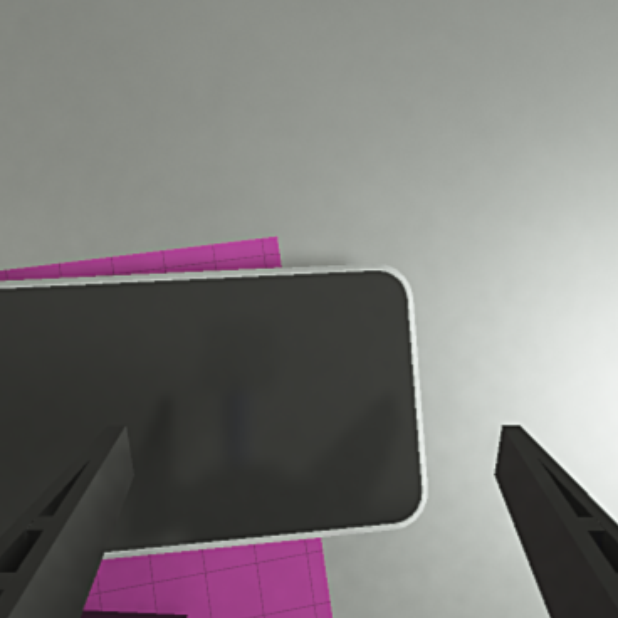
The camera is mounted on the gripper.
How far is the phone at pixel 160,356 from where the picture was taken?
138 millimetres.
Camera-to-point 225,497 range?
137 millimetres.
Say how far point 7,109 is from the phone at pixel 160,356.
77 millimetres.
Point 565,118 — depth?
165 millimetres.
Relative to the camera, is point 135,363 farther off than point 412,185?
No.
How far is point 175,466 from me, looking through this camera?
136 millimetres.
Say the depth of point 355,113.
158 millimetres.
